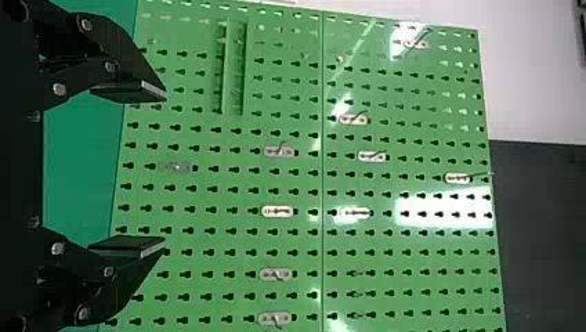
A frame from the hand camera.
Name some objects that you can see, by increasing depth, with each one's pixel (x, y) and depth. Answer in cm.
1. green pegboard: [227, 169]; 81.5 cm
2. green slotted rail: [326, 170]; 85.3 cm
3. green pegboard: [411, 244]; 85.3 cm

